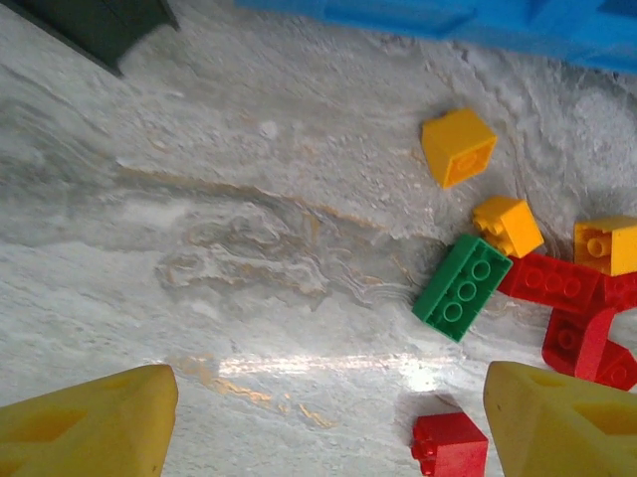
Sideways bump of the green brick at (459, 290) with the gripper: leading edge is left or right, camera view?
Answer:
right
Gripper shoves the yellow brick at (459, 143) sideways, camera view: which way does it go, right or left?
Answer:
right
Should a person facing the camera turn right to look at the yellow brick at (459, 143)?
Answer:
no
